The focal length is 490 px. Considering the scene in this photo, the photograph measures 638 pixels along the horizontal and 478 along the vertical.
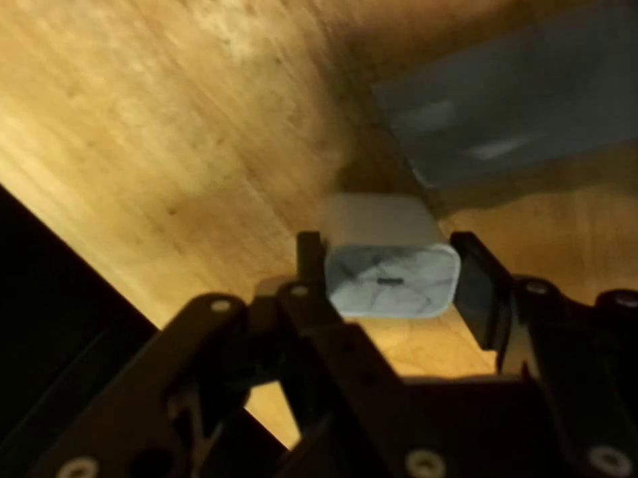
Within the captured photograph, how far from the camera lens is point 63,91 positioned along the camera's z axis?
206 mm

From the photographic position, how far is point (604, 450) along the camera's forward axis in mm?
69

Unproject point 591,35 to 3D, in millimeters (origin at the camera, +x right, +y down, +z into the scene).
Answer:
(76, -57, 140)

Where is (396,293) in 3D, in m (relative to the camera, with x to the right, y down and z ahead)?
(0.023, 0.016, 0.147)

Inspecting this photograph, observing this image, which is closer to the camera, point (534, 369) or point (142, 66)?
point (534, 369)

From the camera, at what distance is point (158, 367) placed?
0.093 metres

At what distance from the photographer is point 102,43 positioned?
184 millimetres

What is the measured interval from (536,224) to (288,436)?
0.984 feet

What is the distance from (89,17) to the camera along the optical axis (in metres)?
0.177

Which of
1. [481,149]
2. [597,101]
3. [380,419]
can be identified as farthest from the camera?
[481,149]

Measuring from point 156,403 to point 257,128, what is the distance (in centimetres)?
13.1

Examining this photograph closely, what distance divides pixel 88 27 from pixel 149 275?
151mm

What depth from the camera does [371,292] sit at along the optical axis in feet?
0.481

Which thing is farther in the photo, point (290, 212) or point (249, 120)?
point (290, 212)

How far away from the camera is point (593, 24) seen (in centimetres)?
13.8

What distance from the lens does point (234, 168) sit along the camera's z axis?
0.696 ft

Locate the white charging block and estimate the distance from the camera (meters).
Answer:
[401, 296], 0.147 meters

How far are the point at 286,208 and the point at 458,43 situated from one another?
0.101 m
